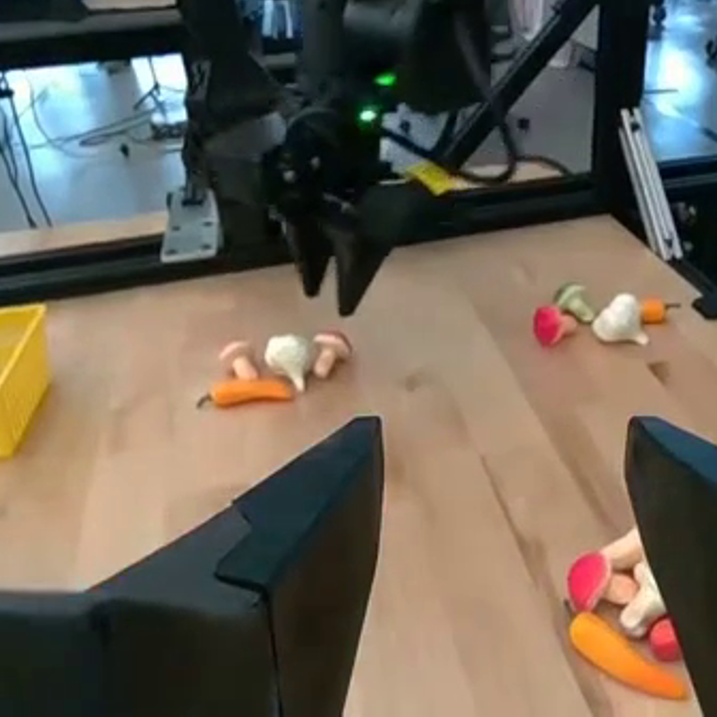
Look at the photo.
Would the white garlic bulb at pixel (617, 325) sit on the right once the photo is rotated through 180 degrees?
Answer:
no
I want to add a text label beside the red mushroom at pixel (555, 325) on its side facing the gripper. Should it go to the left or right of the red mushroom at pixel (555, 325)?
Answer:
left
